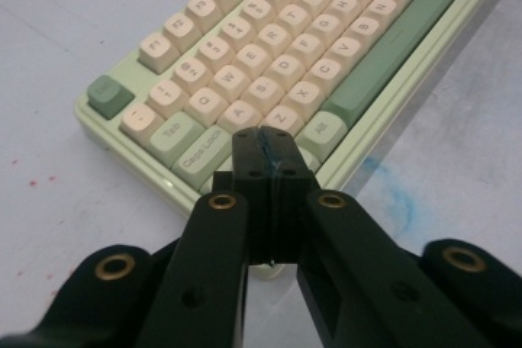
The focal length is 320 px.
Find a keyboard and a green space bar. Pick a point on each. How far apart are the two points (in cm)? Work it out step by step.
Keyboard: pixel (311, 68), depth ≈ 16.4 cm
Green space bar: pixel (347, 103), depth ≈ 15.3 cm
Gap in the image plane ≈ 2.6 cm
Depth gap = 16.4 - 15.3 = 1.1 cm
Straight-line distance = sqrt(gap in the image plane^2 + depth gap^2) = sqrt(2.6^2 + 1.1^2) = 2.8 cm
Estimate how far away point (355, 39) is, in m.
0.173
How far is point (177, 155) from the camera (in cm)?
15.3
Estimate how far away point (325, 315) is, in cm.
7.2
